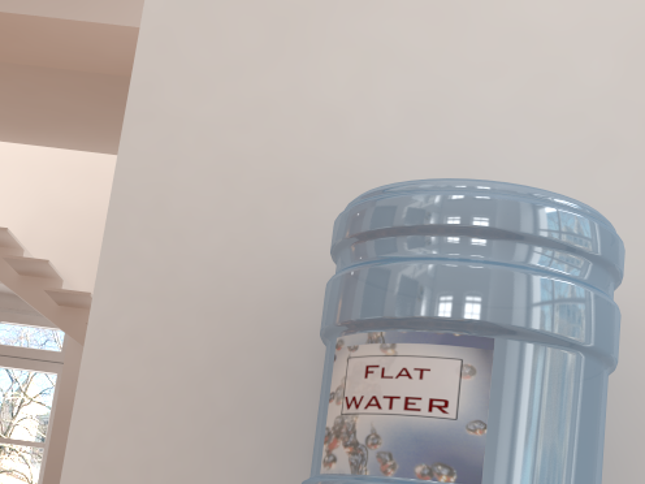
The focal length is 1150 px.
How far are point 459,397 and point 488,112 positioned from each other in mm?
682

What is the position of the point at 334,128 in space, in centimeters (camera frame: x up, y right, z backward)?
(18, 2, -183)

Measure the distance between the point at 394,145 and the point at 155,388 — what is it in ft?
1.74

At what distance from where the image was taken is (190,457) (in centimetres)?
169

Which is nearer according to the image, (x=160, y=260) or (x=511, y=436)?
(x=511, y=436)

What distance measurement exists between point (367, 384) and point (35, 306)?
259 inches

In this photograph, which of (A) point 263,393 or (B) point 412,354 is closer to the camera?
(B) point 412,354

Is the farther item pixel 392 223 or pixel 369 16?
pixel 369 16

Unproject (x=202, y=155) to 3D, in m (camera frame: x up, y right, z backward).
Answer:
(0.14, -0.19, -1.82)

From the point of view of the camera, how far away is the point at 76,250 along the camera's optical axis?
331 inches

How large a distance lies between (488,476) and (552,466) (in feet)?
0.26

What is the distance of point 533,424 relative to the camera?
1286 millimetres

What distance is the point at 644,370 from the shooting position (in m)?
1.73

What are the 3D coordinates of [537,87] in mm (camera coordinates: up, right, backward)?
(244, 342, -1852)

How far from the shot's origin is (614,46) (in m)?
1.87

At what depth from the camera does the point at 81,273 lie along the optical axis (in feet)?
27.4

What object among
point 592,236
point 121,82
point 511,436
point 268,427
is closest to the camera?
point 511,436

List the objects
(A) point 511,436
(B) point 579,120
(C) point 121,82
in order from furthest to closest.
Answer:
1. (C) point 121,82
2. (B) point 579,120
3. (A) point 511,436

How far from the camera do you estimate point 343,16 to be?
188 cm

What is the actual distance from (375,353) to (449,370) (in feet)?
0.31

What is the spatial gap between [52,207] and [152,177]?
22.7 ft

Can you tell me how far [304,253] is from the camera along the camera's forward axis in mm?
1774

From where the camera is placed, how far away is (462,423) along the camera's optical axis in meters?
1.27
